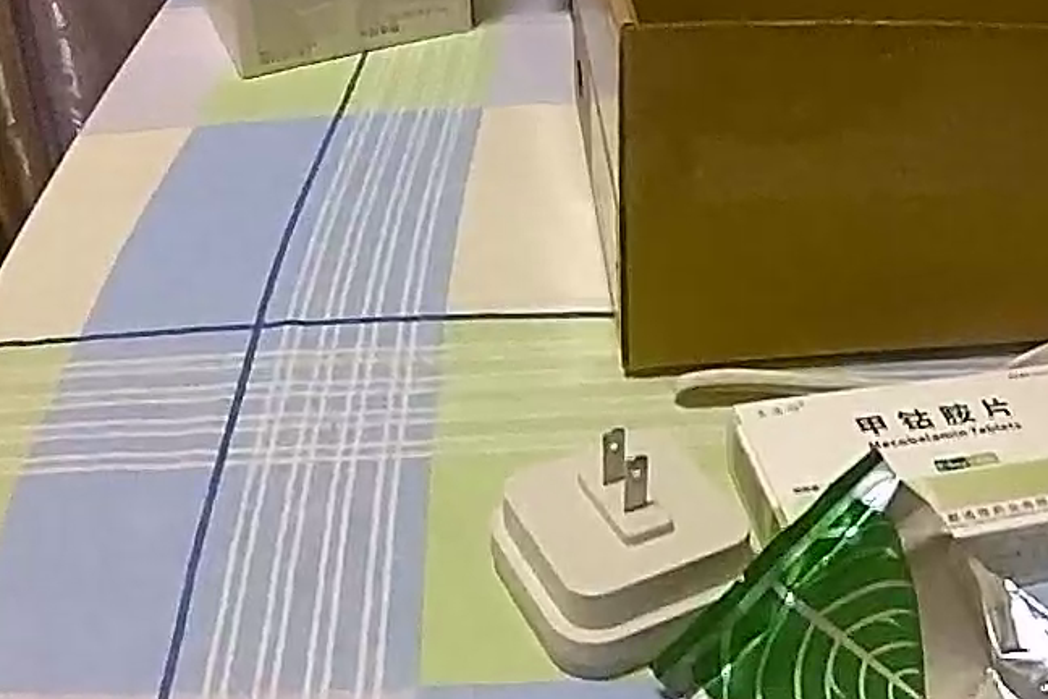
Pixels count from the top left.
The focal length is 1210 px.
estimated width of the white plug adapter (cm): 6.5
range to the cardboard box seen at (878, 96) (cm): 35.7
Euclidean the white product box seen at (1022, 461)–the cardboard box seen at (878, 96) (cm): 12.1
